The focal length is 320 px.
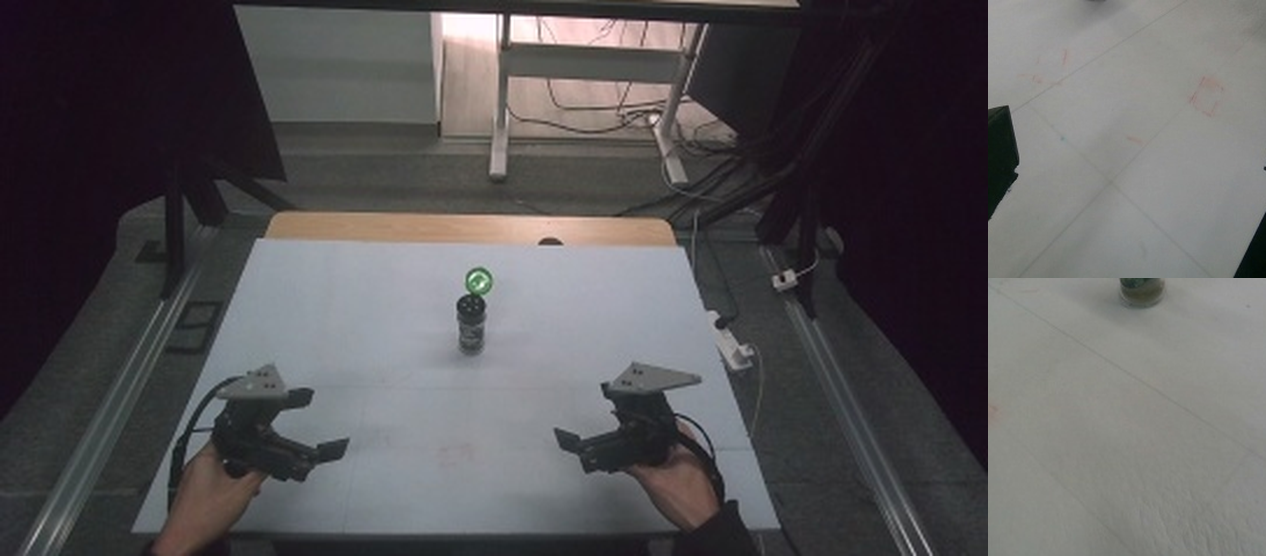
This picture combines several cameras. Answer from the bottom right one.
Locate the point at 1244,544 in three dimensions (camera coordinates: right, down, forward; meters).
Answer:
(0.062, 0.068, 0.176)

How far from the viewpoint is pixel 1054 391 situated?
239 millimetres

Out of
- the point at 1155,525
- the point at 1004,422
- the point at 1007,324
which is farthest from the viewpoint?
the point at 1007,324

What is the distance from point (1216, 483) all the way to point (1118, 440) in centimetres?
6.6

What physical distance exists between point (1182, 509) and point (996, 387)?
16.4cm

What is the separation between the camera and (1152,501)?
0.626ft

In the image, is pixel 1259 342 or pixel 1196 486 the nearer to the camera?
pixel 1196 486

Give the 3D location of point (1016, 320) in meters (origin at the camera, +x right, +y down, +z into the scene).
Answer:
(-0.100, -0.088, 0.286)

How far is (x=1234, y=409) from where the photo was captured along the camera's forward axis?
22.1cm

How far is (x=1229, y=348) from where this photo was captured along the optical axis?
0.251 meters

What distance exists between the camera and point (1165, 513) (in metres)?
0.186

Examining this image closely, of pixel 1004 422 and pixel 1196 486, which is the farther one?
pixel 1004 422

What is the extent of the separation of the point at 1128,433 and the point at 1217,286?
6.61 inches

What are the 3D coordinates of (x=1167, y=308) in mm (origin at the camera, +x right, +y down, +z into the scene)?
(34, -93, 281)

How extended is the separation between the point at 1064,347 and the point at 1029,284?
0.101 meters

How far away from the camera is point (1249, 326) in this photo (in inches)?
10.34

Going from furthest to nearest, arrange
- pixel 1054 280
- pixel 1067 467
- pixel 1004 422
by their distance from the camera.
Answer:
pixel 1054 280 → pixel 1004 422 → pixel 1067 467

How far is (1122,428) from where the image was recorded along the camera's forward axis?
0.716 ft

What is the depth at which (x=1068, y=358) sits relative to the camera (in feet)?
0.841

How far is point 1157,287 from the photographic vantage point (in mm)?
273

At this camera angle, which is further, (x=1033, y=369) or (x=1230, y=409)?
(x=1033, y=369)

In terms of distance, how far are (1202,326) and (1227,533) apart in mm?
162

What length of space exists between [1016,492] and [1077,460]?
0.043 m
